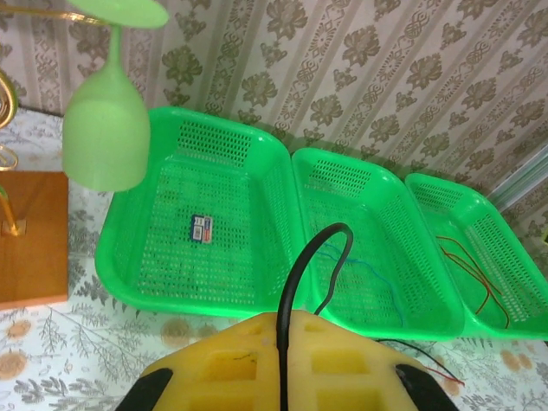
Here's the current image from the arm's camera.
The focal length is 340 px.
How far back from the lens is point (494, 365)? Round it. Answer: Roughly 0.60 meters from the viewpoint.
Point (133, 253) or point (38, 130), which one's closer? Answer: Point (133, 253) is nearer.
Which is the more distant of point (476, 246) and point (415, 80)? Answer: point (476, 246)
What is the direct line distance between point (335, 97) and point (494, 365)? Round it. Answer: 0.58 meters
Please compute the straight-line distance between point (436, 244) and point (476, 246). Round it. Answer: Approximately 0.27 meters.
